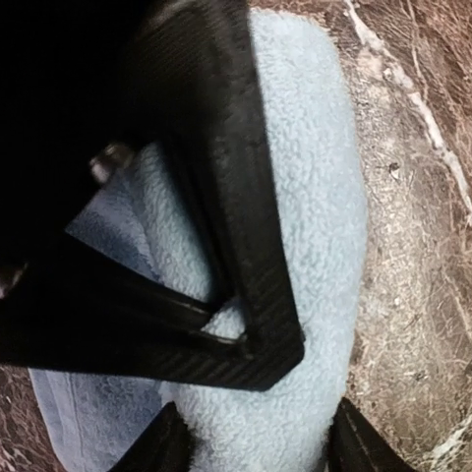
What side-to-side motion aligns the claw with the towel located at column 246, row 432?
3 mm left
